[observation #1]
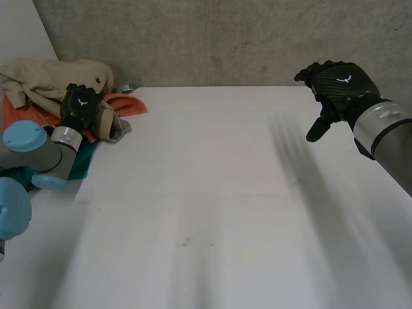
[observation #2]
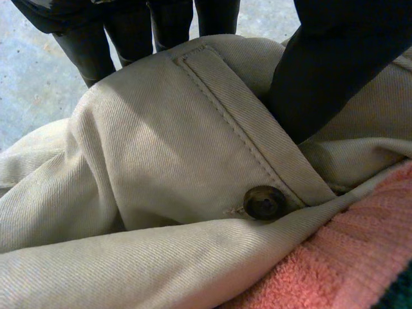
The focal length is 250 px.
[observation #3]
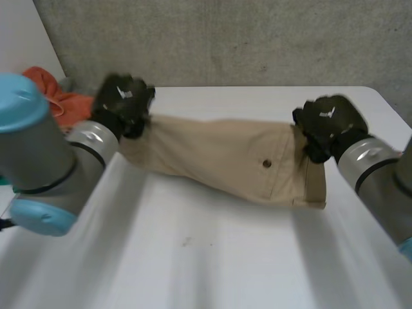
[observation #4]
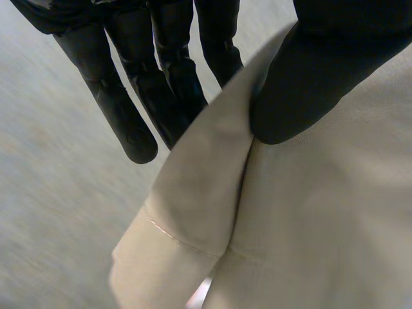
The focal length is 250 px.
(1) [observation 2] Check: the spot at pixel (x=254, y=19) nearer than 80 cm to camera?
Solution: Yes.
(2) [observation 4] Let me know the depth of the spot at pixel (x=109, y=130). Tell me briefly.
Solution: 59 cm.
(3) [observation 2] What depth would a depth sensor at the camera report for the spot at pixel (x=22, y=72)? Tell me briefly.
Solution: Estimated at 43 cm.
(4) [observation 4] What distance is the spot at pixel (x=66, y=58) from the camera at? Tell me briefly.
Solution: That's 56 cm.
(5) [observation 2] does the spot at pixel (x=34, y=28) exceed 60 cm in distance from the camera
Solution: No.
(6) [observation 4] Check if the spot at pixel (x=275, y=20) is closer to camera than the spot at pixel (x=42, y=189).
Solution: No.
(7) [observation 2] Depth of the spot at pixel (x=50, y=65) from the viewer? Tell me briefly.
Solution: Its depth is about 43 cm.
